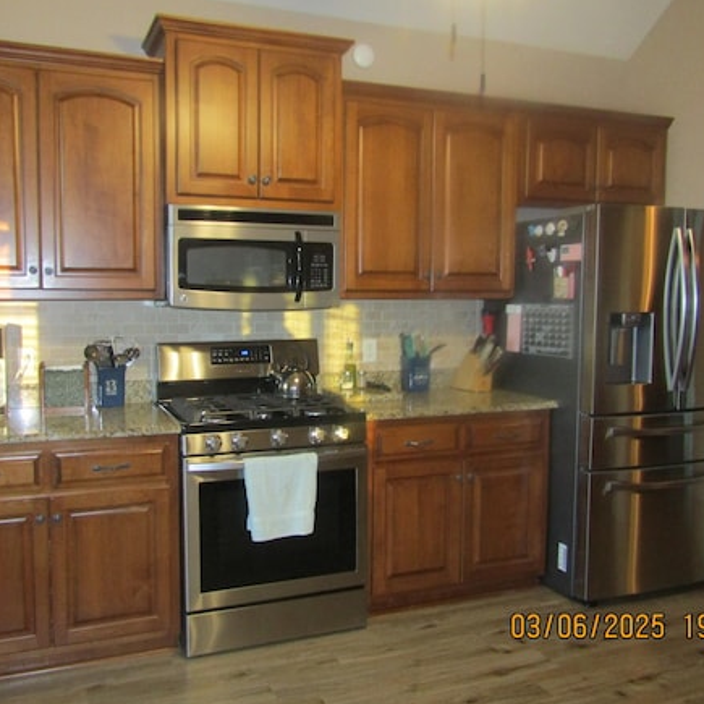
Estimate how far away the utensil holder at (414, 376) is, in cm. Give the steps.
Opposite edges: (415, 355), (415, 393)
Actual size ≈ 19.4 cm
Size in the image = 393 - 355 = 38 px
Focal length ≈ 730 px
Distance from the camera = focal length * actual size / size in the image = 730 * 19.4 / 38 = 372.7 cm
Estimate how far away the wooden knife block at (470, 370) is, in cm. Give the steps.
Opposite edges: (472, 352), (472, 392)
Actual size ≈ 20.2 cm
Size in the image = 392 - 352 = 40 px
Distance from the camera = focal length * actual size / size in the image = 730 * 20.2 / 40 = 368.6 cm
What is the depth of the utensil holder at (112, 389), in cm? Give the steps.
Opposite edges: (110, 366), (110, 408)
Actual size ≈ 18.3 cm
Size in the image = 408 - 366 = 42 px
Distance from the camera = focal length * actual size / size in the image = 730 * 18.3 / 42 = 318.1 cm
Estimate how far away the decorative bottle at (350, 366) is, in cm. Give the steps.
Opposite edges: (349, 340), (349, 392)
Actual size ≈ 25.8 cm
Size in the image = 392 - 340 = 52 px
Distance from the camera = focal length * actual size / size in the image = 730 * 25.8 / 52 = 362.2 cm
